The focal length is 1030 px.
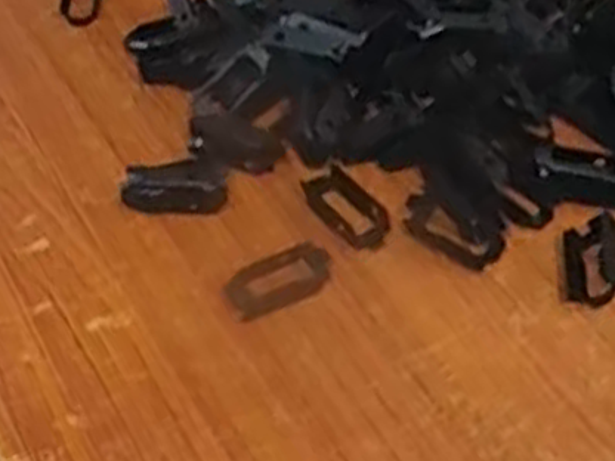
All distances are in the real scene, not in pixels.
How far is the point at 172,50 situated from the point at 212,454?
0.243 meters

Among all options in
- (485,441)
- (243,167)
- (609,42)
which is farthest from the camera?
(609,42)

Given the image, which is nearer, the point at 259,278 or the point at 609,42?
the point at 259,278

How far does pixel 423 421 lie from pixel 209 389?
3.59 inches

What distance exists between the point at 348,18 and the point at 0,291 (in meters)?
0.251

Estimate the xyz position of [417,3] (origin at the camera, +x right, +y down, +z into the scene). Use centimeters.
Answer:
(5.8, -12.2, 58.1)

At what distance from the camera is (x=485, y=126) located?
0.549m

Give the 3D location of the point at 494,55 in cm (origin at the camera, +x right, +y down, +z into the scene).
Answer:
(9.7, -9.2, 57.1)

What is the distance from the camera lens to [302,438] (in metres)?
0.430

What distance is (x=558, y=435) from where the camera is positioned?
17.42 inches

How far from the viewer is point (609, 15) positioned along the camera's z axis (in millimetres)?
623

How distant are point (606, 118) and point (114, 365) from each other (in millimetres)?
293

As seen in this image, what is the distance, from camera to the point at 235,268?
0.487 meters

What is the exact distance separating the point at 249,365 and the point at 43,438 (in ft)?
0.310

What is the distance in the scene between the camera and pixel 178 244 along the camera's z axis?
1.639 feet

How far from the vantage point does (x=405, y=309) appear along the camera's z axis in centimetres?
48.1

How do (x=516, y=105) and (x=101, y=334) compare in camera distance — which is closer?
(x=101, y=334)

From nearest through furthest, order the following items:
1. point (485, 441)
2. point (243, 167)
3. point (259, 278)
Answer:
point (485, 441) < point (259, 278) < point (243, 167)

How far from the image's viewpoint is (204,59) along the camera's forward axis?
555mm

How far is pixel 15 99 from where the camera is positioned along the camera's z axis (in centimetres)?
56.2

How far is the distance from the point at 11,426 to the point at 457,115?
272 millimetres

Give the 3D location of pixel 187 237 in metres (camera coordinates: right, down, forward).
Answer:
(-0.059, 0.003, 0.503)
